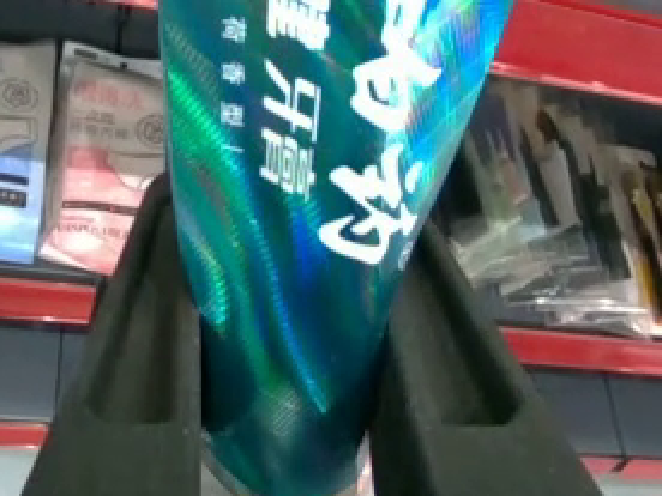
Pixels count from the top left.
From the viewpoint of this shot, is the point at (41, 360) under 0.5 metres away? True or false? false
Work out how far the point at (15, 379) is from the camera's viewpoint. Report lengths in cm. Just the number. 97.2
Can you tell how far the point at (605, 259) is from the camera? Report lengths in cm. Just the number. 84.9
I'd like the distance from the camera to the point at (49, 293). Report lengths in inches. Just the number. 25.3
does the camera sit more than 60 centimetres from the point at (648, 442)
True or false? true
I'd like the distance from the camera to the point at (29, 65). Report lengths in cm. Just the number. 66.7
